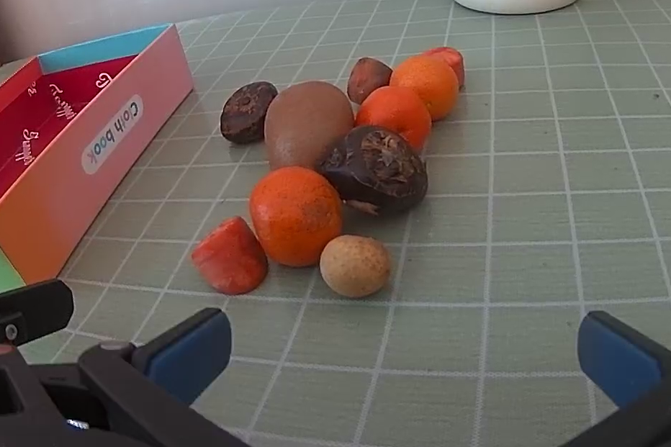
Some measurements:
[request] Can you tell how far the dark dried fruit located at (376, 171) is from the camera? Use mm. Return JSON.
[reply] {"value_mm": 228}
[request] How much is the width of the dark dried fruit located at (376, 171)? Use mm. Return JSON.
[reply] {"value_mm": 38}
